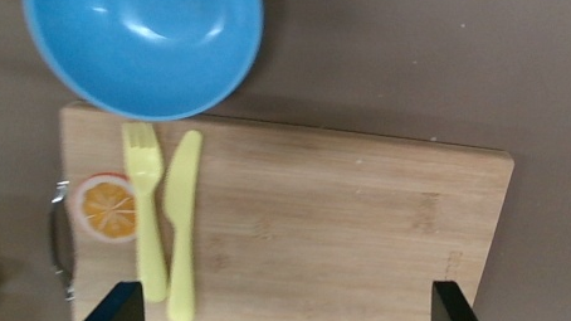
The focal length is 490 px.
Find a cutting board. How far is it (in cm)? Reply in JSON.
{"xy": [328, 230], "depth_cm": 37.7}
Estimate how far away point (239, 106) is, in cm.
35.7
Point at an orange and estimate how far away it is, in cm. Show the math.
Pixel: (105, 195)
Edge pixels: (76, 207), (133, 207)
Apparent span = 133 − 76 = 57 px
Real span ≈ 4.4 cm
Distance = focal length × real span / apparent span = 490 × 4.4 / 57 = 37.8 cm
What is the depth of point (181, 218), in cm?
36.8
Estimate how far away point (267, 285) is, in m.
0.394
